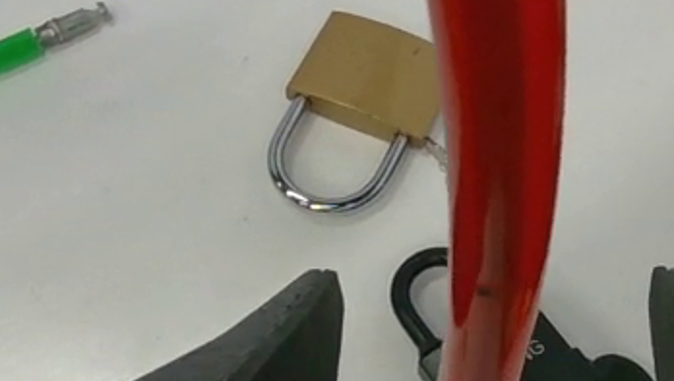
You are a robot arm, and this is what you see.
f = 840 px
Along the camera's viewing axis, pixel (353, 294) is 0.353 m out.
The estimated depth of pixel (673, 246) from the camera is 0.358 m.
distance from pixel (239, 161) to pixel (618, 263) is roughly 0.174 m
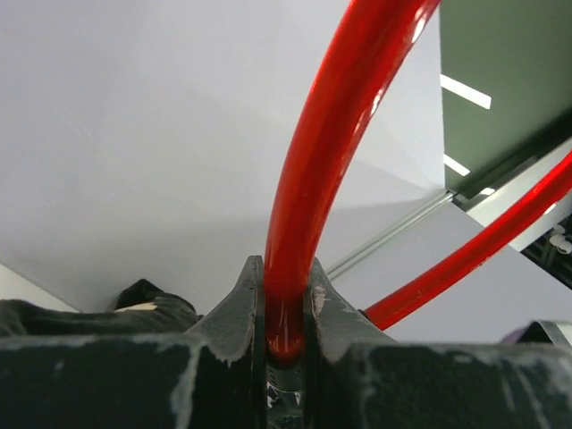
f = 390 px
Along the camera's viewing axis, pixel (548, 247) is 2.521 m out.
The estimated depth of pixel (147, 110) from the camera is 0.625 m.
distance from pixel (147, 110) to pixel (548, 247) is roughly 2.761 m
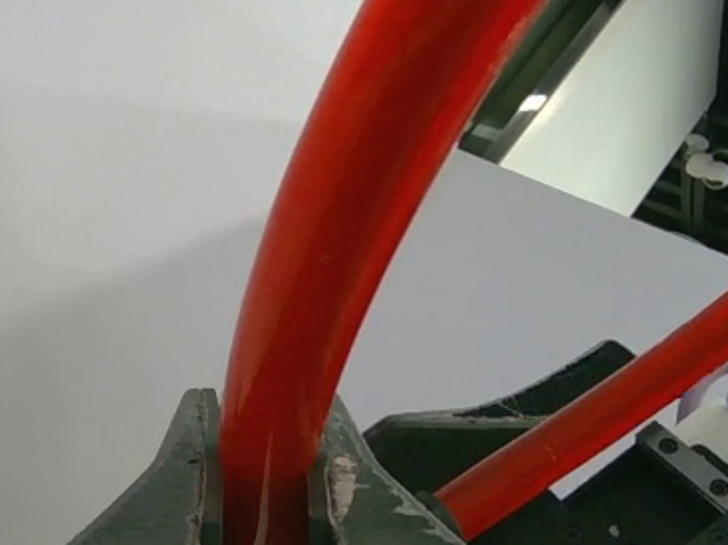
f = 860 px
Along the camera's viewing axis, pixel (594, 72) is 1.806 m out.
The estimated depth of pixel (98, 282) from the camera is 0.884 m.
distance from pixel (30, 355) to pixel (98, 282) is roughly 0.103 m
